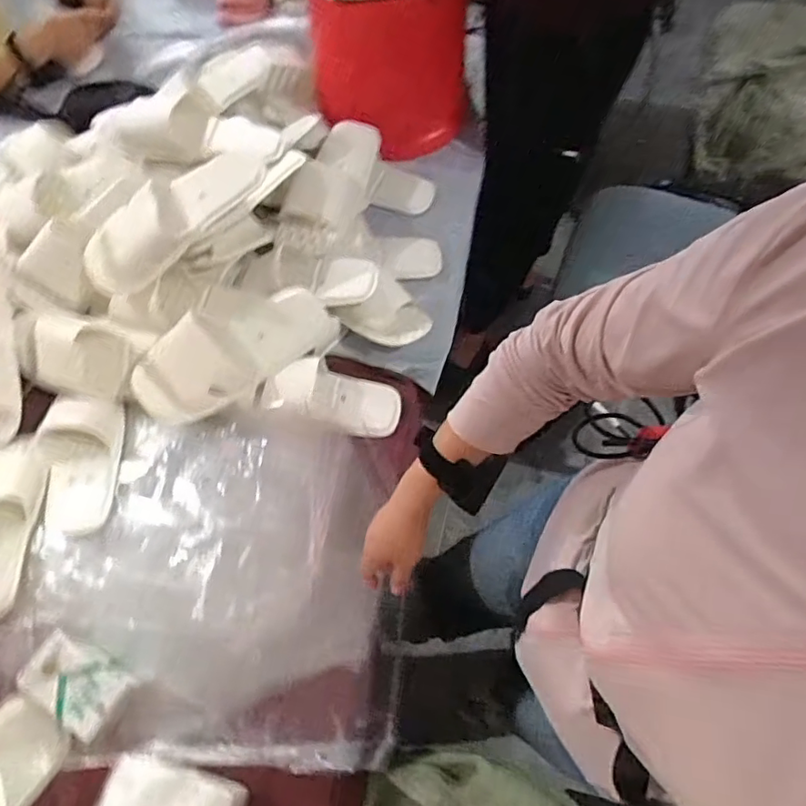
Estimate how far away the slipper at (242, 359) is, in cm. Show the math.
Edges: (137, 403), (307, 290)
True size across the view ≈ 28.7 cm
Apparent size = √((307 - 137)² + (403 - 290)²) = 204 px
Focal length ≈ 560 px
Depth = focal length × true size / apparent size = 560 × 28.7 / 204 = 78.8 cm
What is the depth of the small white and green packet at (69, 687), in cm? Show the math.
Edges: (35, 652), (112, 715)
True size across the view ≈ 11.3 cm
Apparent size = √((112 - 35)² + (715 - 652)²) = 99 px
Depth = focal length × true size / apparent size = 560 × 11.3 / 99 = 63.9 cm
